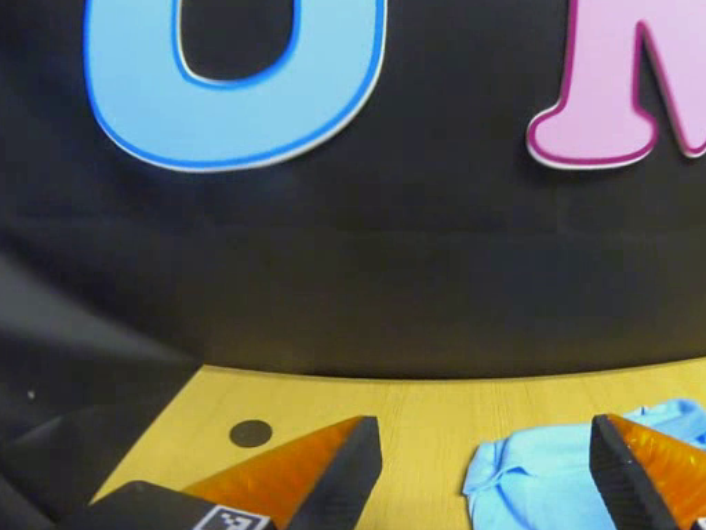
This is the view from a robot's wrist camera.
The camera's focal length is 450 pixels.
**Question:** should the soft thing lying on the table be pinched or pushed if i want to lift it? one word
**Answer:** pinched

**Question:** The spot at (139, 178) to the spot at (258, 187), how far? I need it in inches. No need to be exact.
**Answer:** 5 inches.

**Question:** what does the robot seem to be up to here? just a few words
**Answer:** probably picking up or folding cloth

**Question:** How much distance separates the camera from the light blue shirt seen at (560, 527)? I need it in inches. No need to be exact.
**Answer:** 11 inches.

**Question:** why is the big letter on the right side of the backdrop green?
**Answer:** it's not green, it's pink

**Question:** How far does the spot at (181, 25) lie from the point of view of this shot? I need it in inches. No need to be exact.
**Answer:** 12 inches.

